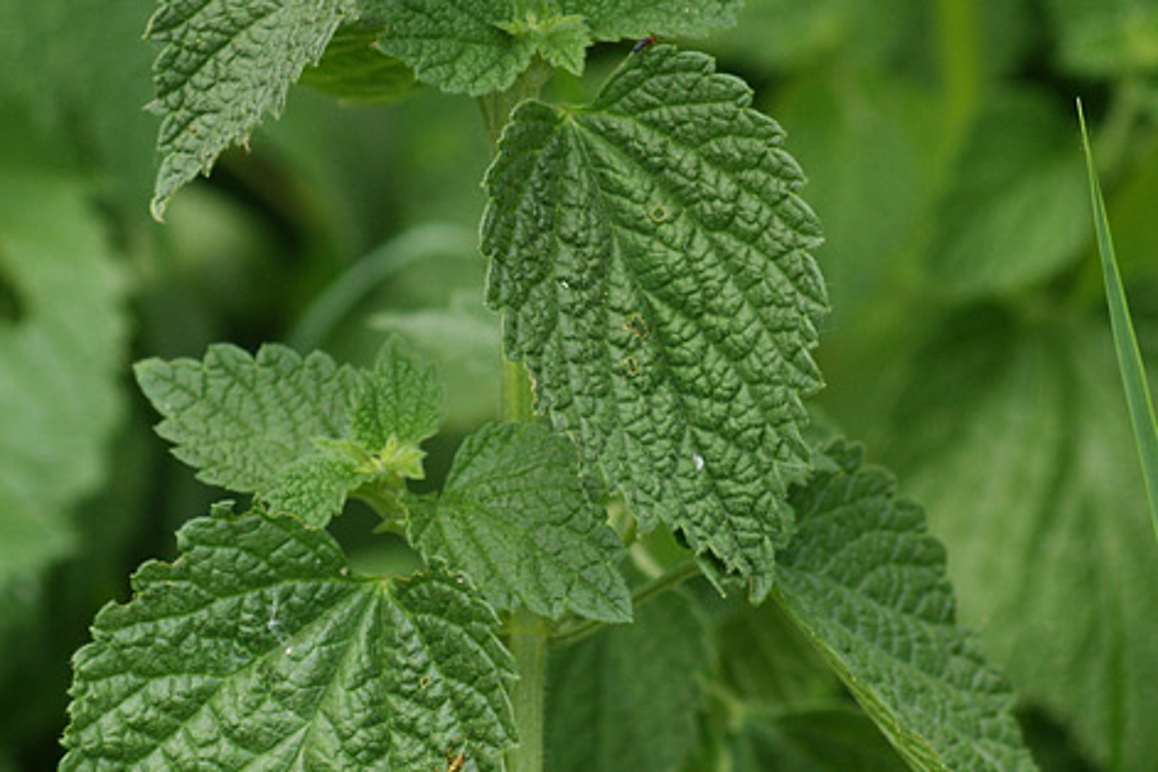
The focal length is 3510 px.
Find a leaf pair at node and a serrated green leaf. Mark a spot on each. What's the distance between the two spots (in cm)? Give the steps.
Leaf pair at node: pixel (379, 453), depth ≈ 41.6 cm
Serrated green leaf: pixel (665, 293), depth ≈ 40.2 cm
Difference across the image ≈ 3.8 cm
Depth difference = 41.6 - 40.2 = 1.4 cm
Straight-line distance = √(difference across the image² + depth difference²) = √(3.8² + 1.4²) = 4.0 cm
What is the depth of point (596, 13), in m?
0.409
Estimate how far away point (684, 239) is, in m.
0.402
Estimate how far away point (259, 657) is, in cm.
39.9
